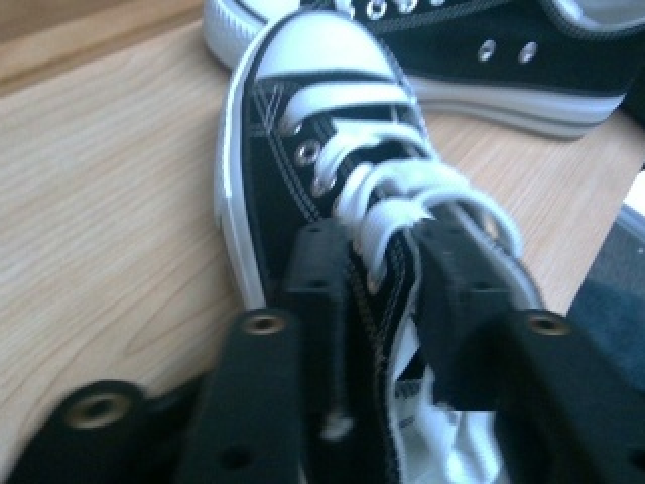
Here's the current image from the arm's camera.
Could you estimate how far the point at (220,53) is from the camera? In cm, please. Format: JSON
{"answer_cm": 23.0}

Which sits further from the lens, the sneaker @ (353,202) or the point at (466,265)? Format: JSON
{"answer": "sneaker @ (353,202)"}

Please tell me the depth of the point at (7,200) as seen from the camera. In cm, please. Format: JSON
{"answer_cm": 18.4}

What's farther from the viewpoint: the point at (136,124) or the point at (127,317)? Format: JSON
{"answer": "point at (136,124)"}

